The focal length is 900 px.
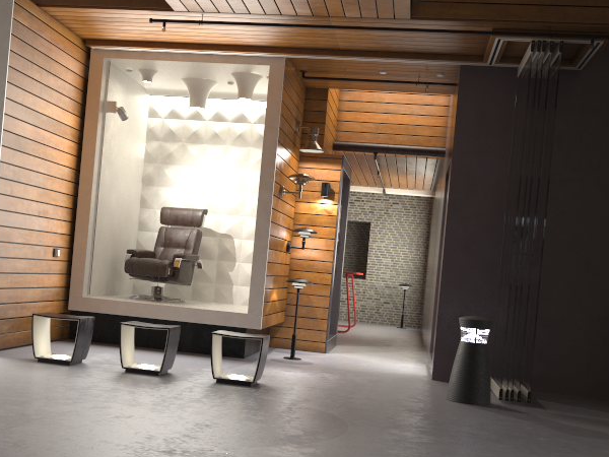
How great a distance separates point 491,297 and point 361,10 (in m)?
3.05

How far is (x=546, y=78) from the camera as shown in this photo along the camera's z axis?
7668mm

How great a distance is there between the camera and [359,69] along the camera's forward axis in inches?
373

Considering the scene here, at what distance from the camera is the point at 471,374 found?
7230 millimetres

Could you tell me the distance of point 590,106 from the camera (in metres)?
8.70

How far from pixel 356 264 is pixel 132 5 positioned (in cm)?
1199

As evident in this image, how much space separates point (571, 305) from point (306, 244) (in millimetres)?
3179

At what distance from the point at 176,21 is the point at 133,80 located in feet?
8.01

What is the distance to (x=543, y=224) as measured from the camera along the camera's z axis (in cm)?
756

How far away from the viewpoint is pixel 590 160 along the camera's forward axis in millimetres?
8675

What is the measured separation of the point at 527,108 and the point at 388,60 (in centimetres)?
162

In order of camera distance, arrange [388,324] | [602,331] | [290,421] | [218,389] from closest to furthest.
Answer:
1. [290,421]
2. [218,389]
3. [602,331]
4. [388,324]

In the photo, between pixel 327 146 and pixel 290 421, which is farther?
pixel 327 146

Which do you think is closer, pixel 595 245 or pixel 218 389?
pixel 218 389

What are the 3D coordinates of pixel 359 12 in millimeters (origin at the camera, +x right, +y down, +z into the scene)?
(441, -1745, 7437)

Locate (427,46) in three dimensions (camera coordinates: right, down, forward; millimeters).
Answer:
(1107, -1645, 8338)

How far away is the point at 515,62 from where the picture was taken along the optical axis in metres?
8.50

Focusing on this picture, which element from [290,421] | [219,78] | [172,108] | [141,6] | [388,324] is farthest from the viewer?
[388,324]

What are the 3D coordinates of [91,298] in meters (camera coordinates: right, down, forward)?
(-2.17, 0.71, 9.01)

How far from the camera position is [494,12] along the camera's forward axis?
7.45m

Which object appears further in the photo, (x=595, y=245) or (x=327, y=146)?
(x=327, y=146)

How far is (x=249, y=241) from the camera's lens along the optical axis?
10565mm

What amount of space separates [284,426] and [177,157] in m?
5.89
